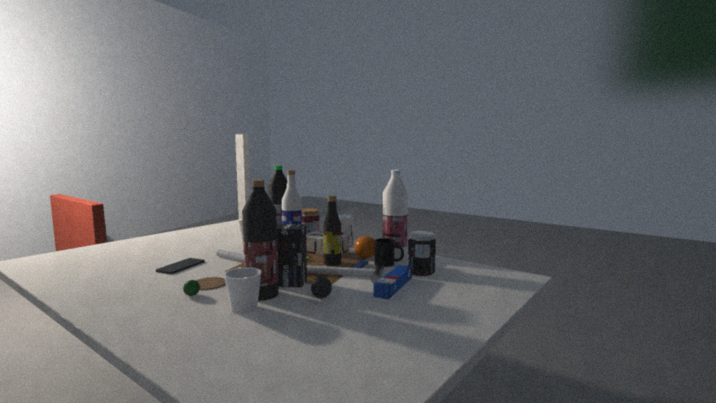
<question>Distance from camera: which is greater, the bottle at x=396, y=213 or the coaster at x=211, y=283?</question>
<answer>The bottle, I'd say.</answer>
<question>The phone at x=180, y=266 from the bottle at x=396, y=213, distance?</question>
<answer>About 0.74 m, straight-line.</answer>
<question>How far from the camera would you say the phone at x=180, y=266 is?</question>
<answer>I'd say 1.36 m.</answer>
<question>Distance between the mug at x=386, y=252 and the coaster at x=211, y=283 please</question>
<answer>The distance is about 0.55 m.</answer>
